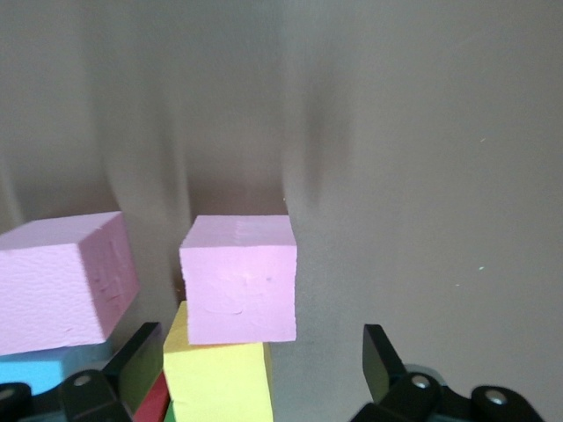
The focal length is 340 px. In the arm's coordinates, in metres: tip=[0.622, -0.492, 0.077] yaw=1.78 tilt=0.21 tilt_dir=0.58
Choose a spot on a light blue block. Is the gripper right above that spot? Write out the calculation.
Light blue block: pixel (41, 368)
Spot straight below the gripper: (262, 324)
Offset right in the image ≈ -0.126 m
Offset up in the image ≈ -0.029 m
Image right, in the arm's axes = (cos(yaw), sin(yaw)) = (cos(1.78), sin(1.78)) = (-0.208, 0.978)
Image up, in the arm's axes = (-sin(yaw), cos(yaw)) = (-0.978, -0.208)
Move = offset right · image right + offset up · image up = -0.126 · (-0.208, 0.978) + (-0.029) · (-0.978, -0.208) = (0.055, -0.117) m
New position = tip + move = (0.622, -0.492) + (0.055, -0.117) = (0.677, -0.609) m
Distance to move = √(0.055² + (-0.117)²) = 0.129 m
Lined up (within 0.02 m)? 0.129 ≥ 0.02, so no
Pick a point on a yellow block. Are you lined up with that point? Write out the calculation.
Yellow block: pixel (217, 382)
Spot straight below the gripper: (262, 324)
Offset right in the image ≈ -0.026 m
Offset up in the image ≈ -0.036 m
Image right, in the arm's axes = (cos(yaw), sin(yaw)) = (cos(1.78), sin(1.78)) = (-0.208, 0.978)
Image up, in the arm's axes = (-sin(yaw), cos(yaw)) = (-0.978, -0.208)
Move = offset right · image right + offset up · image up = -0.026 · (-0.208, 0.978) + (-0.036) · (-0.978, -0.208) = (0.041, -0.018) m
New position = tip + move = (0.622, -0.492) + (0.041, -0.018) = (0.663, -0.510) m
Distance to move = √(0.041² + (-0.018)²) = 0.045 m
Lined up (within 0.02 m)? 0.045 ≥ 0.02, so no
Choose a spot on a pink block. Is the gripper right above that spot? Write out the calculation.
Pink block: pixel (69, 283)
Spot straight below the gripper: (262, 324)
Offset right in the image ≈ -0.100 m
Offset up in the image ≈ 0.023 m
Image right, in the arm's axes = (cos(yaw), sin(yaw)) = (cos(1.78), sin(1.78)) = (-0.208, 0.978)
Image up, in the arm's axes = (-sin(yaw), cos(yaw)) = (-0.978, -0.208)
Move = offset right · image right + offset up · image up = -0.100 · (-0.208, 0.978) + 0.023 · (-0.978, -0.208) = (-0.002, -0.103) m
New position = tip + move = (0.622, -0.492) + (-0.002, -0.103) = (0.620, -0.595) m
Distance to move = √((-0.002)² + (-0.103)²) = 0.103 m
Lined up (within 0.02 m)? 0.103 ≥ 0.02, so no
